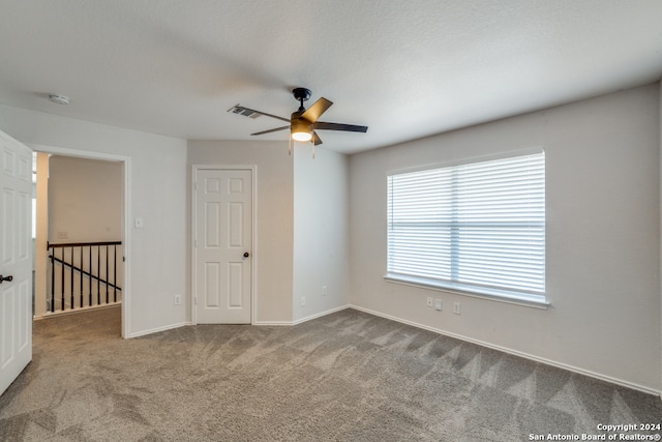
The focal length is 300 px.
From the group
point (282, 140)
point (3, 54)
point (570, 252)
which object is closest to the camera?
point (3, 54)

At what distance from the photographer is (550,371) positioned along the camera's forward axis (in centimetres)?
270

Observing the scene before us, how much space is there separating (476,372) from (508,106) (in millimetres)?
2476

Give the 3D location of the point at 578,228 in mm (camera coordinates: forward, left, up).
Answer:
(2674, -2230, -65)

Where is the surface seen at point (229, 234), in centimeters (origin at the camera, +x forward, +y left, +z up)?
(394, 135, -18)

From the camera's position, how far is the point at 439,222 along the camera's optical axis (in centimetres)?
372

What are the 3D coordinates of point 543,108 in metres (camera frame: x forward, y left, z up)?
(2.83, -2.03, 1.07)

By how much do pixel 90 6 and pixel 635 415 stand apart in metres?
4.22

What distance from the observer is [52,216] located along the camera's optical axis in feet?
16.8

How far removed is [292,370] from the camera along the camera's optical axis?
2707 millimetres

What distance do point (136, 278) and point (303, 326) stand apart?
6.88 feet

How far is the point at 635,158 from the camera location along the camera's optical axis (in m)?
2.41

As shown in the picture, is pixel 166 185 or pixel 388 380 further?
pixel 166 185

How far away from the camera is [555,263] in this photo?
280 centimetres

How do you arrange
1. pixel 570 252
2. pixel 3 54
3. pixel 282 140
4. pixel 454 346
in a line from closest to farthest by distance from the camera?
pixel 3 54
pixel 570 252
pixel 454 346
pixel 282 140

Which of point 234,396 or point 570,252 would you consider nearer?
point 234,396

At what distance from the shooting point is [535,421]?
6.66 ft

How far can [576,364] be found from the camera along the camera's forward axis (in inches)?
105

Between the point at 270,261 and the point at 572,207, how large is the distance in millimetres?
3324

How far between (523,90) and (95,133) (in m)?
4.26

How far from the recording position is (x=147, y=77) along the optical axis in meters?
2.26

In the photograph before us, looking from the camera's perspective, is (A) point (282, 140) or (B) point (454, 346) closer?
(B) point (454, 346)

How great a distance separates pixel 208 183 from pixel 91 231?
3206 millimetres
